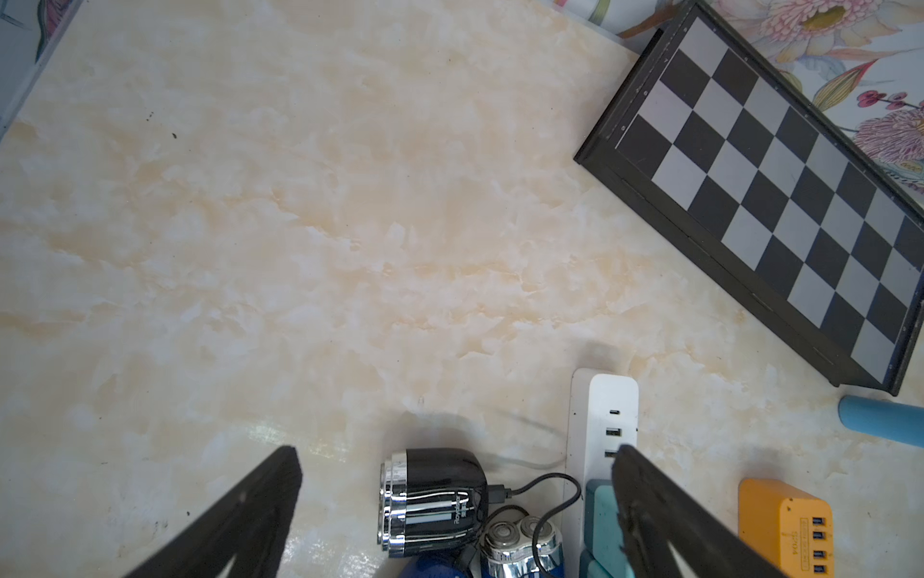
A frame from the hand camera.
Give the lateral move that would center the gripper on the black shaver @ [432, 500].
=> 0.015 m to the left.
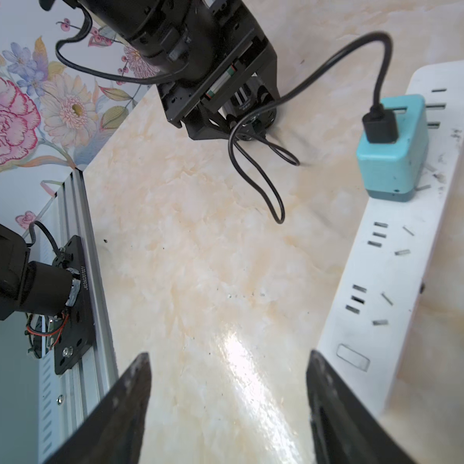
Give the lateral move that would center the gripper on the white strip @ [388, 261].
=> 0.096 m to the right.
